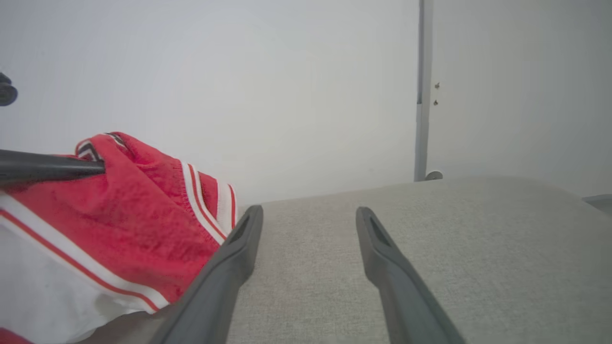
Prompt: depth check: pixel (453, 213) beyond pixel (107, 24)? Reply YES or NO.
Response: NO

Prompt: Would you say the thin grey vertical strip seen at (420, 95) sits under 70 centimetres away from the camera? Reply YES or NO.
Response: YES

Prompt: Distance of pixel (265, 57) from the lens? Roughly is fine. Don't use digits.
Response: forty-six centimetres

Prompt: In the actual world, pixel (301, 116) is how far from the thin grey vertical strip seen at (420, 95)? Roughly is fine. Don't use digits.
Response: twenty-six centimetres

Prompt: Pixel (301, 116) — depth? Roughly is fine. Don't use digits.
Response: fifty-one centimetres

Prompt: Tell me how far into the scene pixel (82, 18) sits, measured from the camera. Roughly is fine. Don't use digits.
Response: forty-two centimetres

Prompt: How far apart are pixel (336, 141) and pixel (107, 24) in real space, point to point? Roughly is fine. Don't use digits.
Response: fifty centimetres

